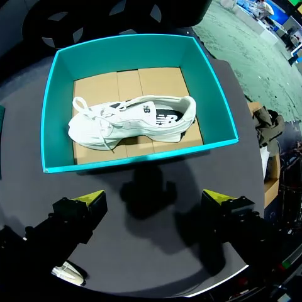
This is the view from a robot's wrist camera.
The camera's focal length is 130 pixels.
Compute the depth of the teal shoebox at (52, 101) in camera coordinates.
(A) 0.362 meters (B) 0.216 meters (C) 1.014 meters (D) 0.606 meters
(B)
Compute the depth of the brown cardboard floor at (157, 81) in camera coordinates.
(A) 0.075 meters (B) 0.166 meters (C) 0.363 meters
(C)
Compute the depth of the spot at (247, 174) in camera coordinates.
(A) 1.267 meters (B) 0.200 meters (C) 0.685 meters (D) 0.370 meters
(D)
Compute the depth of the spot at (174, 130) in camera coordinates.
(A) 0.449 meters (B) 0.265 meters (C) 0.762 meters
(B)
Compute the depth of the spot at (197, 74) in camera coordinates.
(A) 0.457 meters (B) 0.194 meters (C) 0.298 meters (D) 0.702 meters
(C)
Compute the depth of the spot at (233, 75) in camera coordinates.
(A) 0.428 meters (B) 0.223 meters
(A)
